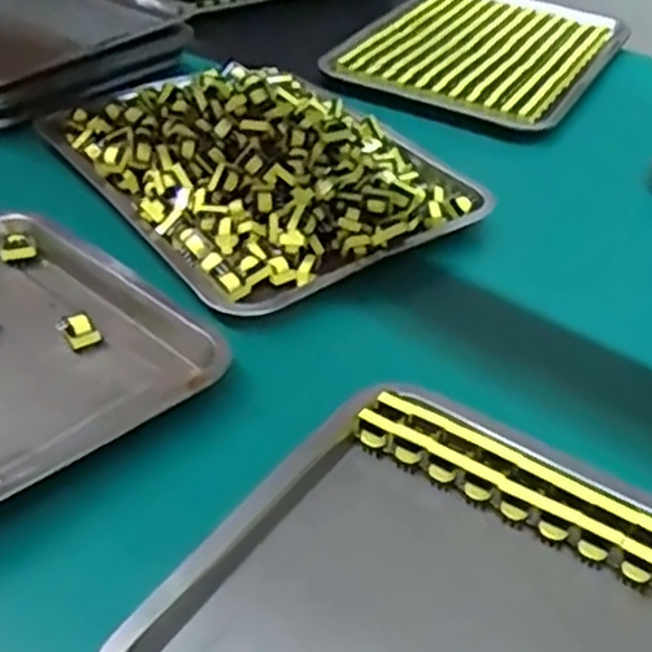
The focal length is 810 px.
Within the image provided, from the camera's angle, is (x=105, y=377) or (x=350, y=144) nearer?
(x=105, y=377)

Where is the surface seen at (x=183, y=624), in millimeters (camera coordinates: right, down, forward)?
(-71, 149, 408)

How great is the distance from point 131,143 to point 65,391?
280 millimetres

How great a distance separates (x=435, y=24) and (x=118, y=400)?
726 millimetres

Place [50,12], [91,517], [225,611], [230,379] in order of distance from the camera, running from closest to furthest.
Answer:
[225,611] → [91,517] → [230,379] → [50,12]

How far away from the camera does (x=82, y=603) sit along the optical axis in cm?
48.0

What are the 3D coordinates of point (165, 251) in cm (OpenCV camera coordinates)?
(-12.8, -6.0, 66.6)

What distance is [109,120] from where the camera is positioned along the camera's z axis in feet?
2.580

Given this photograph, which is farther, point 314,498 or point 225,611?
point 314,498

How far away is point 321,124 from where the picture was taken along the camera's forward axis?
709 mm

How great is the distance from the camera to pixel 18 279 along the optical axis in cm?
64.1

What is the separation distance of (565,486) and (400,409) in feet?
0.371

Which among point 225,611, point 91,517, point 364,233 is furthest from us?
point 364,233

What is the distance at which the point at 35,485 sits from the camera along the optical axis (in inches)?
17.62

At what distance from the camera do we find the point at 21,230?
0.656 metres

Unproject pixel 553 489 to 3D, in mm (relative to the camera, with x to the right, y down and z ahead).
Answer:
(135, 97, 469)

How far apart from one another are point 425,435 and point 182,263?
265 mm

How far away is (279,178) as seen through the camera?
2.197ft

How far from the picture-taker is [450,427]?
50.7cm

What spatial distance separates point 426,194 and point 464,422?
0.264 meters

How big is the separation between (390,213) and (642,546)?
0.348 meters

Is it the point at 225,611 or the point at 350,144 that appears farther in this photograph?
the point at 350,144

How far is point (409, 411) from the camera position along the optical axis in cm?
51.6
